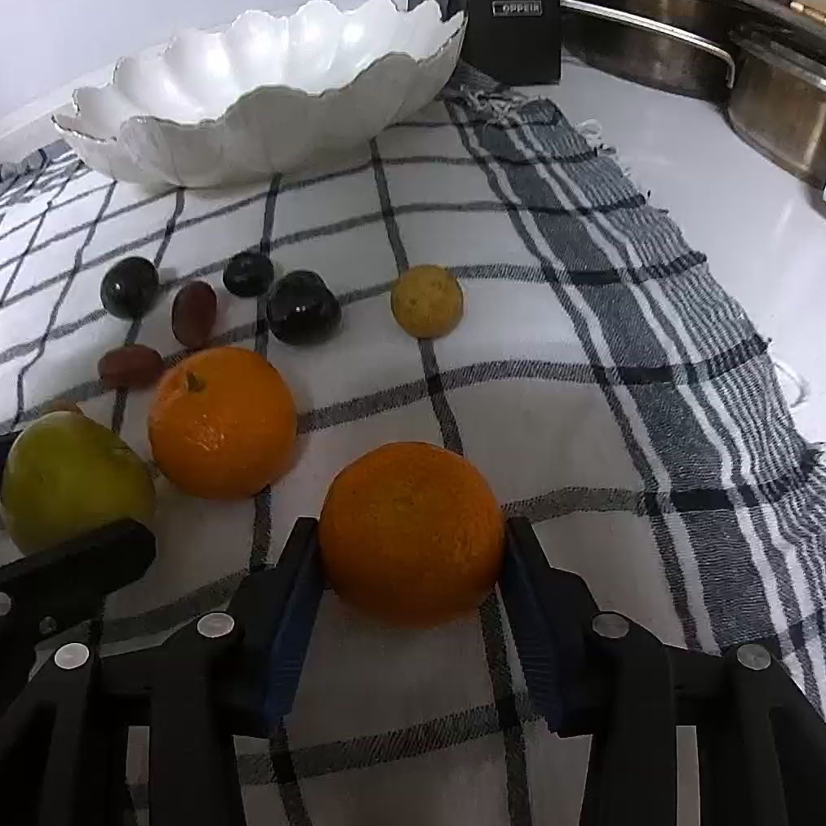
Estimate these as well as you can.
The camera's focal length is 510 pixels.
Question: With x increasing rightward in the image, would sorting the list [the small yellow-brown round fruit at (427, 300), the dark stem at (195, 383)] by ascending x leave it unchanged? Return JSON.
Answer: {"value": "no"}

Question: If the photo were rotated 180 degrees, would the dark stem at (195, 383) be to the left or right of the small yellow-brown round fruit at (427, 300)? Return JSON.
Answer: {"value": "right"}

